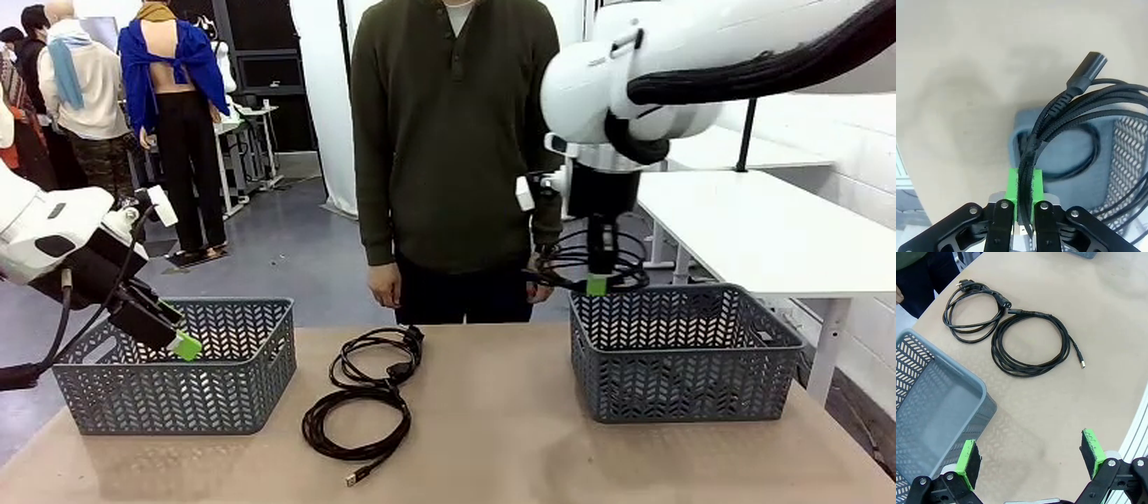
the point at <1061, 493> vs the point at <1105, 328> farther	The point at <1105, 328>
farther object (the point at <1056, 281> | the point at <926, 297>)	The point at <926, 297>
spatial distance the point at <942, 446> to the point at <1056, 281>	49.6 centimeters
